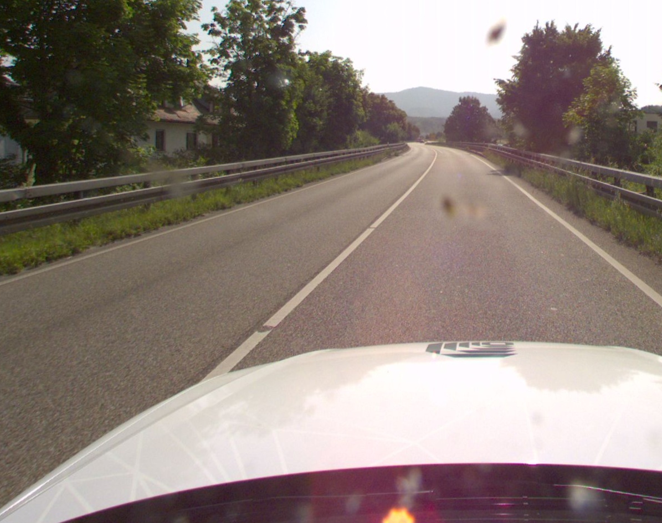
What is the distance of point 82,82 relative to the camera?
38.9ft

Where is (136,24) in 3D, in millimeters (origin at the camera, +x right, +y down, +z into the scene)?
(-4437, -5440, 13006)

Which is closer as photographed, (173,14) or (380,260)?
(380,260)

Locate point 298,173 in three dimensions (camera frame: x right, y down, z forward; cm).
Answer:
(-119, -338, 2164)

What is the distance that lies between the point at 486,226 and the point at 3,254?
22.2 ft

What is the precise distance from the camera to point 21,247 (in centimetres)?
829

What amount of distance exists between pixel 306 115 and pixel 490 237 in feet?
69.7

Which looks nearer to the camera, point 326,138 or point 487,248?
point 487,248

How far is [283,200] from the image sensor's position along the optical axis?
15.1 m

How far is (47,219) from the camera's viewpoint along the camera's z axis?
9212mm

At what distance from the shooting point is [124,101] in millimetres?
14128

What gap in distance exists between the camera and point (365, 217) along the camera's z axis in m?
10.8

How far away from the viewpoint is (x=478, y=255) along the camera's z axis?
7058mm

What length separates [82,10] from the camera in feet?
41.0

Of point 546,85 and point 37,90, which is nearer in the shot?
point 37,90

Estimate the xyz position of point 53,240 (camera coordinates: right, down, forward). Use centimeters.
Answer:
(-377, -41, 889)

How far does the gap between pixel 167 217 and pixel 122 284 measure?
4.96 metres

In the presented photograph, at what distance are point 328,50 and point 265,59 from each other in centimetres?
1384

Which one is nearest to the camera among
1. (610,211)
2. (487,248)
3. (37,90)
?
(487,248)

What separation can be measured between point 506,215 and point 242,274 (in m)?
5.83

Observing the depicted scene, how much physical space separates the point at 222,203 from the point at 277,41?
42.0ft

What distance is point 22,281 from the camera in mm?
7401

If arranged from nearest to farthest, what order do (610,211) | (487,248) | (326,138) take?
(487,248), (610,211), (326,138)
